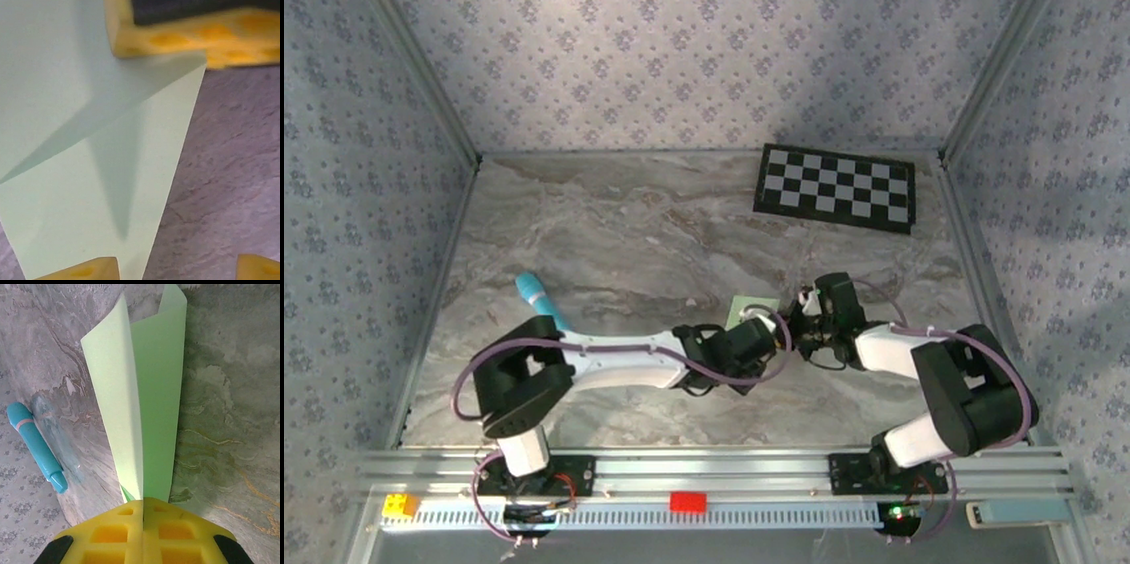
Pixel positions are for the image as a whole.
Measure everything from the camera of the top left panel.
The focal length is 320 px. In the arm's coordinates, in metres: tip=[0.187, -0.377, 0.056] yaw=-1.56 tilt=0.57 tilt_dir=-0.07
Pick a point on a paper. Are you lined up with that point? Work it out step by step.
Paper: at (55, 106)
Where the gripper would land: (171, 249)
Error right in the image ≈ -0.046 m
Error up in the image ≈ 0.059 m
Image right, in the arm's axes = (cos(yaw), sin(yaw)) = (cos(-1.56), sin(-1.56)) = (0.011, -1.000)
Image up, in the arm's axes = (-sin(yaw), cos(yaw)) = (1.000, 0.011)
Move = error right × image right + error up × image up = -0.046 × (0.011, -1.000) + 0.059 × (1.000, 0.011) = (0.058, 0.047) m
New position = tip + move = (0.187, -0.377) + (0.058, 0.047) = (0.245, -0.330) m
Length of the move = √(0.058² + 0.047²) = 0.075 m
Lined up (within 0.02 m)? 0.075 ≥ 0.02, so no
